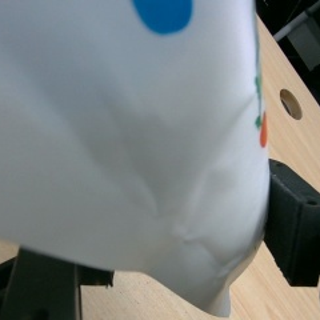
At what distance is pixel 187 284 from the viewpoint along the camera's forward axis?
7.9cm

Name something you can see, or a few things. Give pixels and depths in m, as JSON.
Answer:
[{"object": "carton", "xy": [82, 126], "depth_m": 0.051}]

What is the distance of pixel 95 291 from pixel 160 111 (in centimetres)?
14.9

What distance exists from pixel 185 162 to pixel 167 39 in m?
0.025

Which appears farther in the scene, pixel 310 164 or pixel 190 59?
pixel 310 164

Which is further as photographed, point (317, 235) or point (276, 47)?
point (276, 47)

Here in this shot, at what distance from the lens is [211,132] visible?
0.064 metres

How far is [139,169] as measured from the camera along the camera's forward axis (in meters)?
0.060

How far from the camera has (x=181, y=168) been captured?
0.210 ft

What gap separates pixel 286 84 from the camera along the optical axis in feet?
1.374

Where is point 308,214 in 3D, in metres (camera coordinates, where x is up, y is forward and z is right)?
(-0.013, 0.071, 0.037)

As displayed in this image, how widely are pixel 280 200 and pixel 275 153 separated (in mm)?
273

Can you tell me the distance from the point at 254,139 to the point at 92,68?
1.72 inches

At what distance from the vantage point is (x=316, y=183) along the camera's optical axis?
36.5cm

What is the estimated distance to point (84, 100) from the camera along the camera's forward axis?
0.050 meters

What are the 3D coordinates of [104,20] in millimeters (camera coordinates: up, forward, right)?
(22, 47, -9)

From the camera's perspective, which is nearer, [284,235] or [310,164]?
[284,235]

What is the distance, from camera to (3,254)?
152mm
